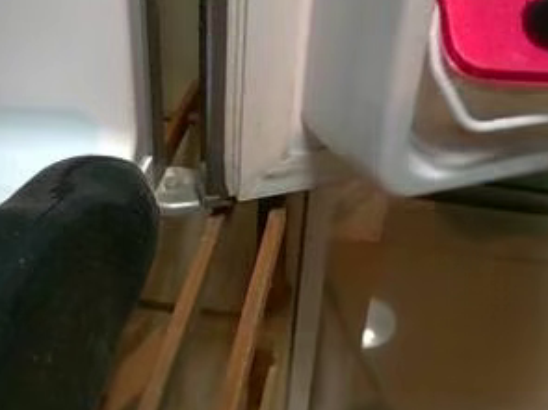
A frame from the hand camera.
depth of the spot at pixel <413, 12>
Report lengths in centimetres. A rough figure will do. Return JSON. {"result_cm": 24}
i need the depth for the spot at pixel <420, 76>
Report lengths in centimetres. A rough figure will do. Return JSON. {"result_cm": 26}
Could you work out the distance between the spot at pixel <420, 76> and the spot at pixel <294, 51>, in centimetres? A rough figure will do. Return JSON. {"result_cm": 5}
Please verify whether the lens is less than 80 centimetres from the spot at pixel <197, 145>. Return JSON. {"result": true}
What depth would a depth sensor at the camera report for the spot at pixel <394, 386>, in centimetres? A rough figure will do. Return JSON. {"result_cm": 100}
